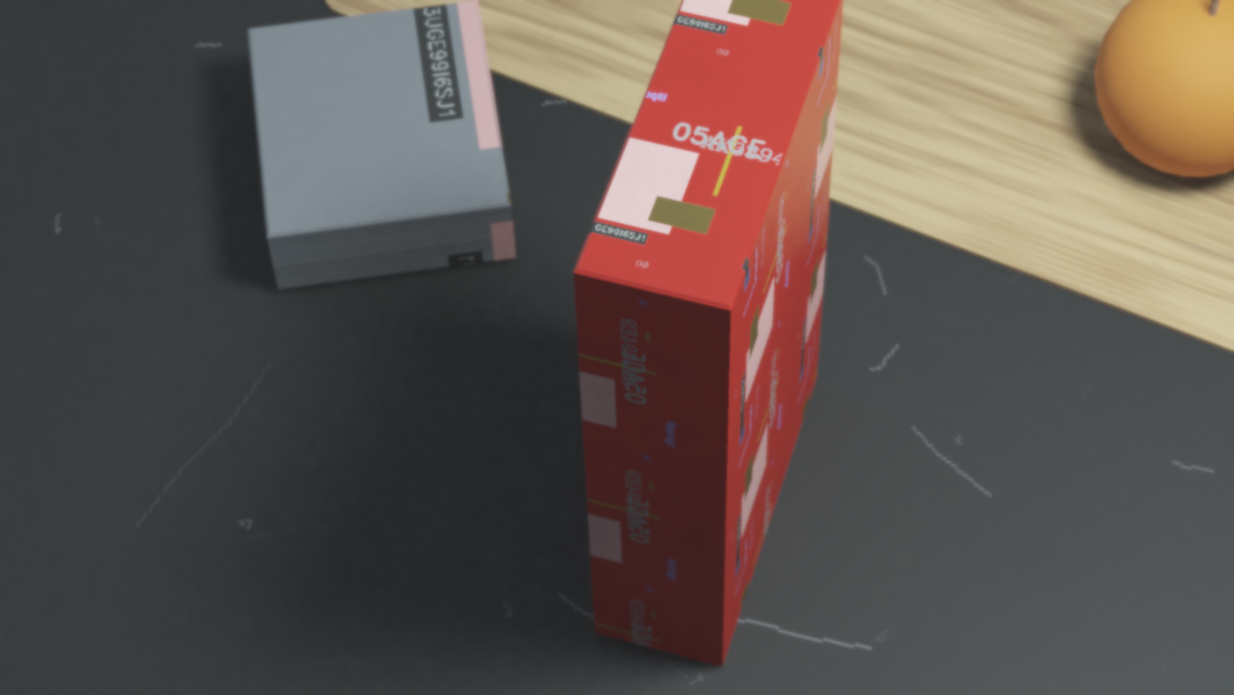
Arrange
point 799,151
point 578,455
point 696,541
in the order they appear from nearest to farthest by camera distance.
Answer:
1. point 799,151
2. point 696,541
3. point 578,455

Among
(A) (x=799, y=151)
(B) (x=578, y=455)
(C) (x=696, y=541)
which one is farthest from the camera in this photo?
(B) (x=578, y=455)

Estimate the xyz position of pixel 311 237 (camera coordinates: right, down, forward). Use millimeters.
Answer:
(-89, -32, 771)

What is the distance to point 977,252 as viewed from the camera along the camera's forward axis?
79.2 centimetres

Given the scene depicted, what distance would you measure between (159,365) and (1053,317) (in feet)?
0.863

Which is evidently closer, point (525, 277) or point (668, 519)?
point (668, 519)

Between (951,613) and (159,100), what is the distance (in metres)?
0.300

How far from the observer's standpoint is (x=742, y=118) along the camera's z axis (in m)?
0.609

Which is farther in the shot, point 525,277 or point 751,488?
point 525,277

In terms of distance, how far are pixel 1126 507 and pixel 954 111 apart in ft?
0.485

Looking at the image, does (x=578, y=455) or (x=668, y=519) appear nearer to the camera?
(x=668, y=519)

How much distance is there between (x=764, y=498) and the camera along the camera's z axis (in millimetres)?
718

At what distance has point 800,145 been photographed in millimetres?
624

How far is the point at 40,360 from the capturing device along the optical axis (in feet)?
2.556

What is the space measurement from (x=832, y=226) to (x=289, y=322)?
16.5 centimetres

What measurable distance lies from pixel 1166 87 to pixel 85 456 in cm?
32.9

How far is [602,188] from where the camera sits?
0.811m

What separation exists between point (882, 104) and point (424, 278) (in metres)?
0.154

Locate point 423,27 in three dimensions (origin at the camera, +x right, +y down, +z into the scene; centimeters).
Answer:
(-5.9, -9.8, 81.2)

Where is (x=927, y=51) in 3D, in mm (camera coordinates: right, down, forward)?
(98, -93, 837)

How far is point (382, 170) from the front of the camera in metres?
0.780

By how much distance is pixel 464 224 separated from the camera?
2.549 ft

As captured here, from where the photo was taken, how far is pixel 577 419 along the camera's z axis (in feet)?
2.504
